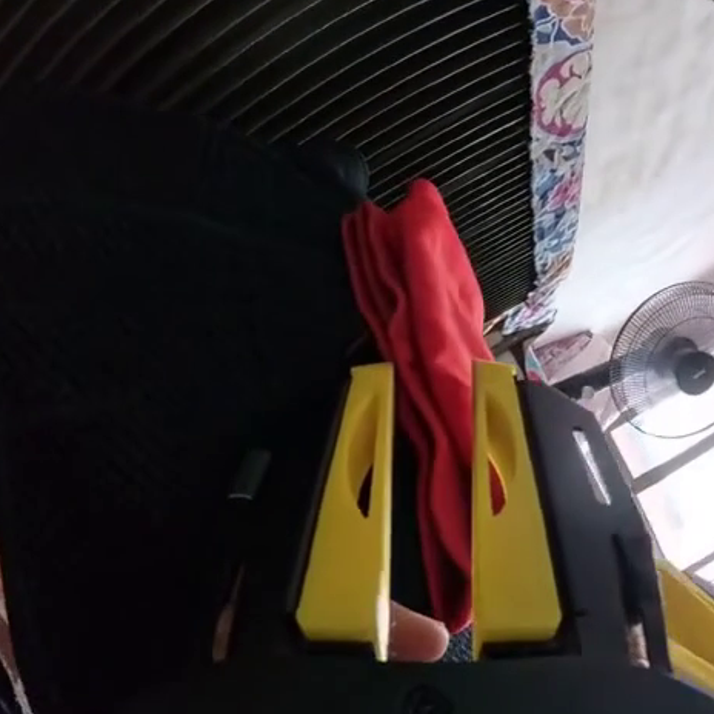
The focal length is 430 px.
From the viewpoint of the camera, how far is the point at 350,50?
1.390 ft

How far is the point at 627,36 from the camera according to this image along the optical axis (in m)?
0.696

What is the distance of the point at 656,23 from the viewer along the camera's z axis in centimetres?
66.1

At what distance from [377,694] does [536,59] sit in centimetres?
71.2

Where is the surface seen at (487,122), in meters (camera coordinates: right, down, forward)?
(0.194, -0.379, 0.615)

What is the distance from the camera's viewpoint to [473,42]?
0.463 m

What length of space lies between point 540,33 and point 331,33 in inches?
11.97

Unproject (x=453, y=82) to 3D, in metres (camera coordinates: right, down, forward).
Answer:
(0.118, -0.380, 0.520)

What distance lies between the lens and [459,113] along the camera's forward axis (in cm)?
57.9

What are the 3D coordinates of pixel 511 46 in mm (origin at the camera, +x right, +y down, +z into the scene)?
(194, -434, 486)

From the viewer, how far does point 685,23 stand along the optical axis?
2.166 feet

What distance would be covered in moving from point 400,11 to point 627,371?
148.2 centimetres

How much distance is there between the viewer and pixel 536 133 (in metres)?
0.666

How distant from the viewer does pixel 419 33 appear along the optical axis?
43.1 cm

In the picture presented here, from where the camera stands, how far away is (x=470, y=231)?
2.920 ft
